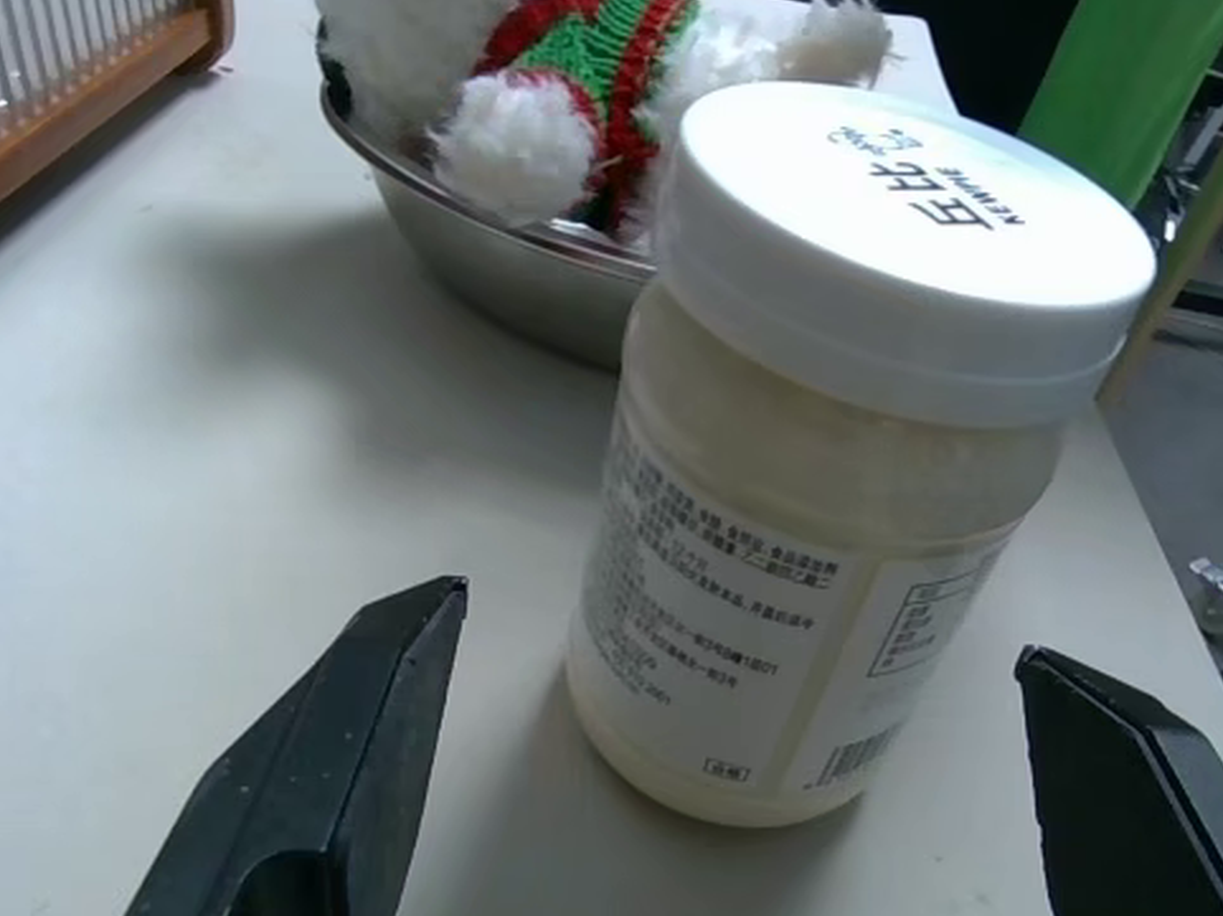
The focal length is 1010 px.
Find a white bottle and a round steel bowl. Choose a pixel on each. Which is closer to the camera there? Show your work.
White bottle: at (886, 308), depth ≈ 10.5 cm
Round steel bowl: at (559, 260), depth ≈ 21.4 cm
Compare the depths: 10.5 < 21.4
Closer: white bottle
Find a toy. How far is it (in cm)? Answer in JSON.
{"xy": [546, 69], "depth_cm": 21.4}
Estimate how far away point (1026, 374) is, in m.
0.110
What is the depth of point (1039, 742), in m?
0.106
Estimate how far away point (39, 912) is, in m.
0.137
